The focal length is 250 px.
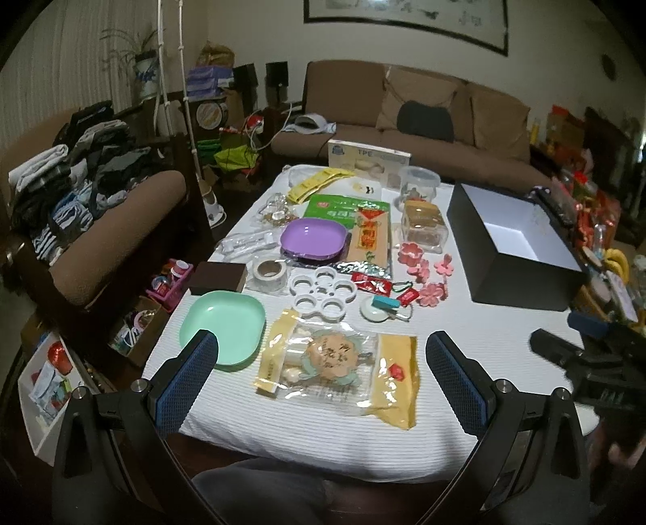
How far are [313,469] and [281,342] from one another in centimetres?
17.7

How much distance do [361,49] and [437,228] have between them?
1753 millimetres

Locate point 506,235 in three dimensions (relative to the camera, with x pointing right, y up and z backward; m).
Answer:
(0.531, 0.073, -0.570)

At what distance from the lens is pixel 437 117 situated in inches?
52.17

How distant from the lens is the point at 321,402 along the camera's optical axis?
0.280 m

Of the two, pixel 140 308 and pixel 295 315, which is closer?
pixel 295 315

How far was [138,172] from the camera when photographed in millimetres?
767

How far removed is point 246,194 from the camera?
5.268ft

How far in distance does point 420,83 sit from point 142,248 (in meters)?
1.839

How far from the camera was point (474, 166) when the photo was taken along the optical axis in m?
1.104

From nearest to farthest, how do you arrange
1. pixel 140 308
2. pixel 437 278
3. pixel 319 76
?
pixel 437 278
pixel 140 308
pixel 319 76

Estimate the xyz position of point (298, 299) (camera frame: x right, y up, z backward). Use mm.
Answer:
(-37, -63, -405)

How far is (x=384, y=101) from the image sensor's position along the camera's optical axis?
4.606ft

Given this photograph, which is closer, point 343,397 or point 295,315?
point 343,397

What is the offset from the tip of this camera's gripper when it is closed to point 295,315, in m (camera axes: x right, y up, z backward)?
(-0.037, -0.044, -0.224)

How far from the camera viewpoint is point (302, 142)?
1.239 meters

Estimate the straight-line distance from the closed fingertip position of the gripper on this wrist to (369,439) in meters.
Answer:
0.222

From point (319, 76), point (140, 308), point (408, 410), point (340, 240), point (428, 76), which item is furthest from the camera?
point (319, 76)

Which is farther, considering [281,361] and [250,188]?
[250,188]

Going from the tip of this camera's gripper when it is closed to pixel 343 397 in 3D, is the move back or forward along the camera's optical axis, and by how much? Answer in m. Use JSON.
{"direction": "forward", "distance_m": 0.150}

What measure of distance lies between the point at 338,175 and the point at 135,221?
2.268 feet

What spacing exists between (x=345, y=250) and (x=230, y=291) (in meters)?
0.239

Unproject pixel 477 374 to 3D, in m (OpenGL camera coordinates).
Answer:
(0.057, -0.042, -0.071)

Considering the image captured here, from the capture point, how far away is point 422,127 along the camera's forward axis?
135.4cm

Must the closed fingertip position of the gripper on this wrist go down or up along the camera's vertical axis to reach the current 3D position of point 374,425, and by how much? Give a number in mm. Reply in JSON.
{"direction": "down", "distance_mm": 169}

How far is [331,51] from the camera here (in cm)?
140.3

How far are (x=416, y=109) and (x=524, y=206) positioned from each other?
1.147m
